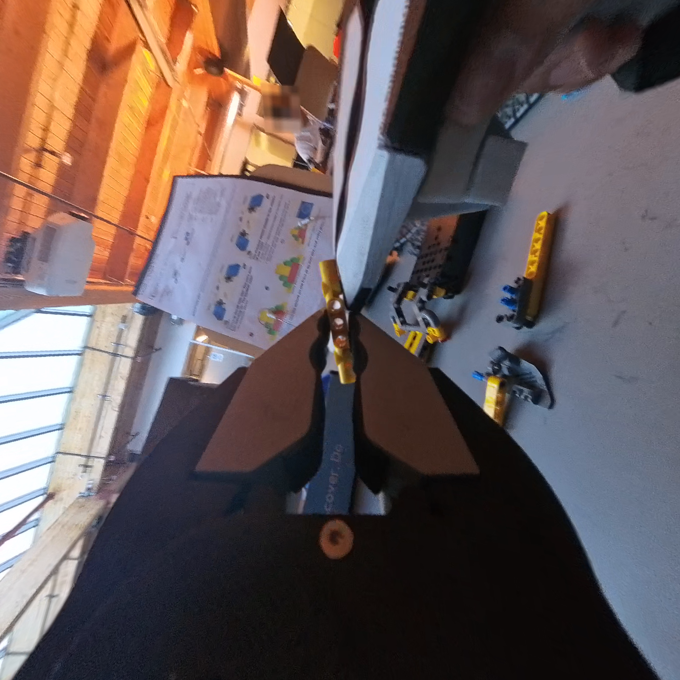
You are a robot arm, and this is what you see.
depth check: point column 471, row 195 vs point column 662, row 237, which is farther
point column 662, row 237
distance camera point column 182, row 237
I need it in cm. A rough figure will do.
59
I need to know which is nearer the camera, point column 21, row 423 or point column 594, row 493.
point column 594, row 493
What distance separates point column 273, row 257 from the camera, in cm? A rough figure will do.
50
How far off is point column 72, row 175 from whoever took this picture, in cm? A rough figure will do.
348
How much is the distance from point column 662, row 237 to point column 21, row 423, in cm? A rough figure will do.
723
